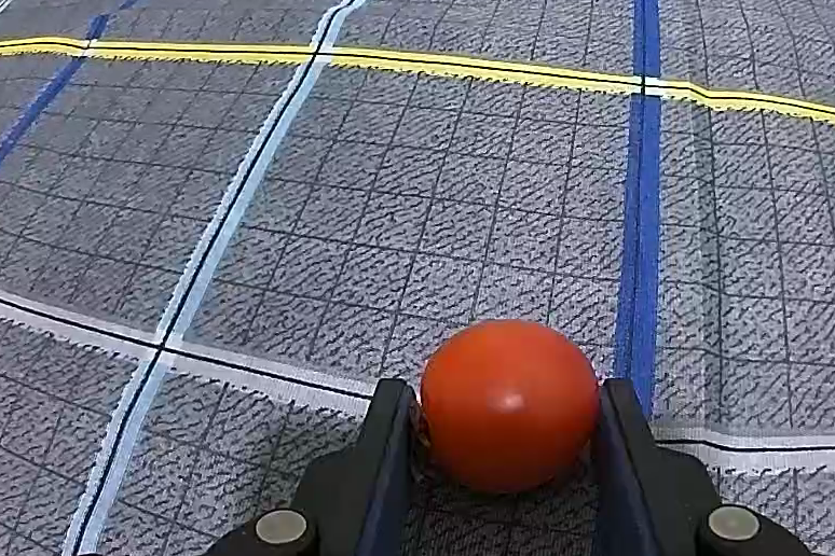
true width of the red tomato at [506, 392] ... 29 mm
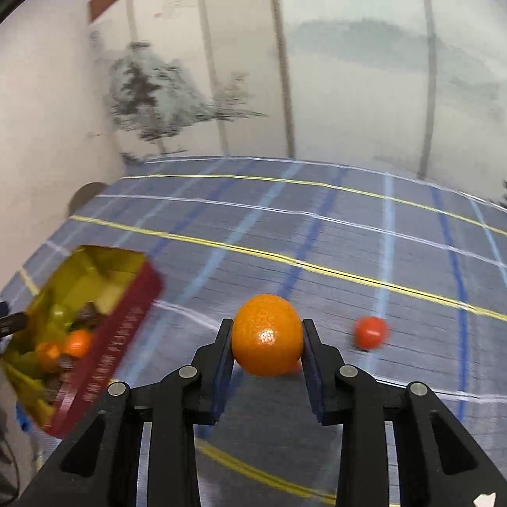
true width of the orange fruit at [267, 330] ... 31 mm
